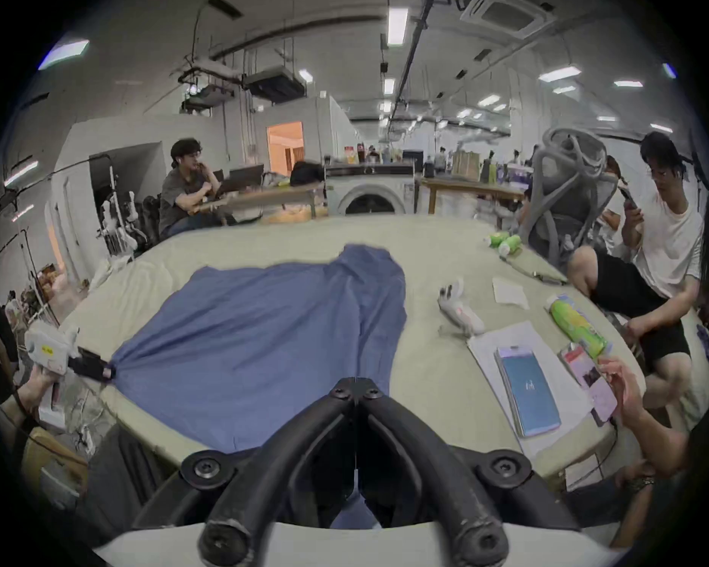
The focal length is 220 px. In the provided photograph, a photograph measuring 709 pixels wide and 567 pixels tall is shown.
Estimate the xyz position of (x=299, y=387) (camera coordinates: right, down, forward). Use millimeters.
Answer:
(-75, 142, 266)

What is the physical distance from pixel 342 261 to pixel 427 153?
26.694 ft

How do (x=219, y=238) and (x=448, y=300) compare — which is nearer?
(x=448, y=300)

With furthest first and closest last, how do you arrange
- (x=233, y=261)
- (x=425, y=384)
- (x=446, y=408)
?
1. (x=233, y=261)
2. (x=425, y=384)
3. (x=446, y=408)

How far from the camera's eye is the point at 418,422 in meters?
0.069

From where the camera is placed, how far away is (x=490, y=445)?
6.78 inches

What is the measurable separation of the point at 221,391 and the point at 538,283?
2.440 feet

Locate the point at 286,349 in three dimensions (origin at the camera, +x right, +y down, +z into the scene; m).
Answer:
(-0.109, 0.105, 0.322)

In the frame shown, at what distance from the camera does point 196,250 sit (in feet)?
2.694

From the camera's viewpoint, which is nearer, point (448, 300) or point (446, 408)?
point (446, 408)

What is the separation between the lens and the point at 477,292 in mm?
436

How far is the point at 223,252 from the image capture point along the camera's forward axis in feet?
2.468

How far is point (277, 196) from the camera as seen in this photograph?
4.081 ft

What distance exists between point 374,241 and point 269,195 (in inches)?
33.75

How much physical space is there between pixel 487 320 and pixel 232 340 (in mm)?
472

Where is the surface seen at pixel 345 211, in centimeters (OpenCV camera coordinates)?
(-6.6, -50.1, 144.5)

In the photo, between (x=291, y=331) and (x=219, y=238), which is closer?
(x=291, y=331)

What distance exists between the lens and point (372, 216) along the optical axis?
110.9 cm

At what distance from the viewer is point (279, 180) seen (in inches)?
55.20

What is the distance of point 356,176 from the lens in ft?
4.249

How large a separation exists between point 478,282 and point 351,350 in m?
0.364

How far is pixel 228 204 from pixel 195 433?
143.0cm

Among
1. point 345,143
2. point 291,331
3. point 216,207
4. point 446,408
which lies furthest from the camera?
point 345,143
